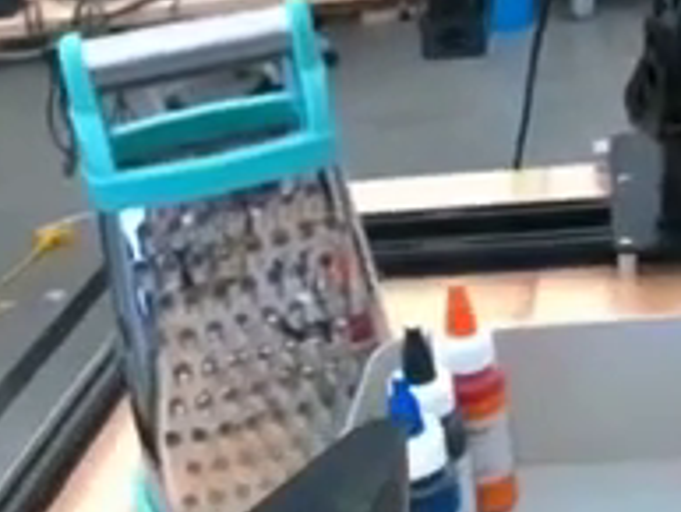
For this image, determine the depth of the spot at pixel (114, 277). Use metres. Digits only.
0.530

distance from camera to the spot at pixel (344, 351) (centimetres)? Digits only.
55.2

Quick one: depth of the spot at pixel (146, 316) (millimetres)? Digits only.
532

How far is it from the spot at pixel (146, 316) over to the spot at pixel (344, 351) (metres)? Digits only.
0.094

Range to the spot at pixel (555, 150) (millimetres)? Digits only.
3119

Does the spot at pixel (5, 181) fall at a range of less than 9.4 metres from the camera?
yep

